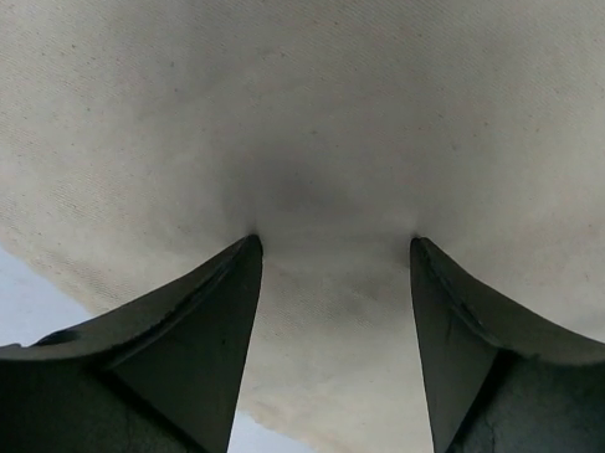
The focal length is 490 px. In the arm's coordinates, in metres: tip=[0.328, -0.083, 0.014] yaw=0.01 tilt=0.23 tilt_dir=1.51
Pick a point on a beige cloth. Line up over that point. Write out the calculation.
Beige cloth: pixel (504, 73)
Where the gripper would land: (335, 246)
Offset right in the picture ~ 0.041 m
Offset up in the picture ~ 0.059 m
Picture right, in the arm's axes = (cos(yaw), sin(yaw)) = (cos(0.01), sin(0.01)) = (1.000, 0.010)
Picture up, in the arm's axes = (-sin(yaw), cos(yaw)) = (-0.010, 1.000)
Move = offset right * picture right + offset up * picture up = 0.041 * (1.000, 0.010) + 0.059 * (-0.010, 1.000) = (0.040, 0.059) m
Goal = tip + move = (0.328, -0.083) + (0.040, 0.059) = (0.368, -0.024) m
Length of the move = sqrt(0.040**2 + 0.059**2) = 0.071 m
Lined up before moving (within 0.02 m)? 0.071 >= 0.02, so no
